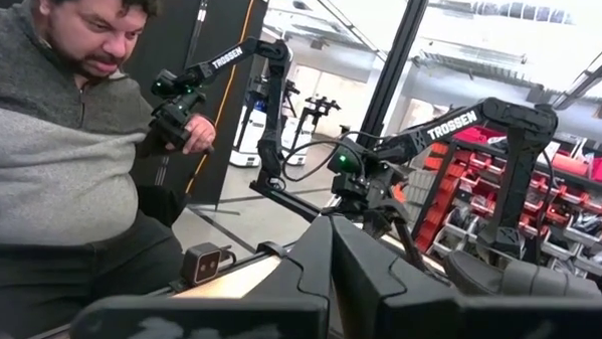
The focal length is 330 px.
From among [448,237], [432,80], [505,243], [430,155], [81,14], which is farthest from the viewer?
[432,80]

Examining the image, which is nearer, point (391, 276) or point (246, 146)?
point (391, 276)

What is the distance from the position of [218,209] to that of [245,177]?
2.798 ft

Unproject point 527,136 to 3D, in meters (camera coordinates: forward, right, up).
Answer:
(0.596, 0.414, 0.061)

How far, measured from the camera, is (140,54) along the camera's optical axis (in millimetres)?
1835

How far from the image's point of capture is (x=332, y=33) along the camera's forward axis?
168.47 inches

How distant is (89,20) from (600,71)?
3.645 meters

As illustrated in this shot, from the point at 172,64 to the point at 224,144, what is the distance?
0.676 m

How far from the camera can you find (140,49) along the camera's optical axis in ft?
5.986

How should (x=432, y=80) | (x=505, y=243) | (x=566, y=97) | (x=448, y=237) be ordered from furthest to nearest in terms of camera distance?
1. (x=432, y=80)
2. (x=566, y=97)
3. (x=448, y=237)
4. (x=505, y=243)

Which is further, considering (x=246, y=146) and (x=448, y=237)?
(x=246, y=146)

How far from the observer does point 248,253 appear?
2.035 metres

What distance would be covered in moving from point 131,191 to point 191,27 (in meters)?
1.522

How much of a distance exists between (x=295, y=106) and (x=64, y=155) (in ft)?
11.223

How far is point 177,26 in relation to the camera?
1896 mm

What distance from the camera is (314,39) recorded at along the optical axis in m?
4.378

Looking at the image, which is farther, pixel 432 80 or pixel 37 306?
pixel 432 80

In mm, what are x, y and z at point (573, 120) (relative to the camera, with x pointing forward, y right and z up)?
(3227, 2698, 487)

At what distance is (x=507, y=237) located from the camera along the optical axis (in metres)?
0.621

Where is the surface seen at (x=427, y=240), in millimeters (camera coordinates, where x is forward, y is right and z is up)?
(2130, 829, -468)

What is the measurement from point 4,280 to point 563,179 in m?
2.139

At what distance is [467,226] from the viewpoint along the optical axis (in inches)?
74.42

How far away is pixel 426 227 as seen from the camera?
2.174m
